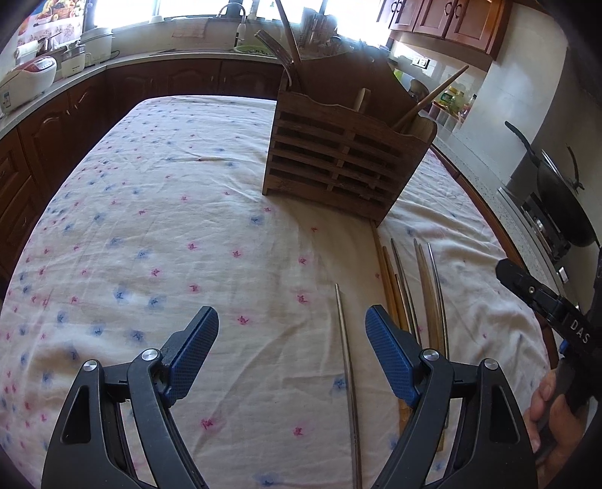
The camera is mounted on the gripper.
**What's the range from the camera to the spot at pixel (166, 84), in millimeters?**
898 millimeters

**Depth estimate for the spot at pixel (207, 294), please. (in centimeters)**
16.2 centimeters

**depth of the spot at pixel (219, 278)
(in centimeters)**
17.3 centimeters

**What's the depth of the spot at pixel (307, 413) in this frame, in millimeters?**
124 millimeters

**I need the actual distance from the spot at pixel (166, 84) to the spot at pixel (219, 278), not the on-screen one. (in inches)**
51.8 inches

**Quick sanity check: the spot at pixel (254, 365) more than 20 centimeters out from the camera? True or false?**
False

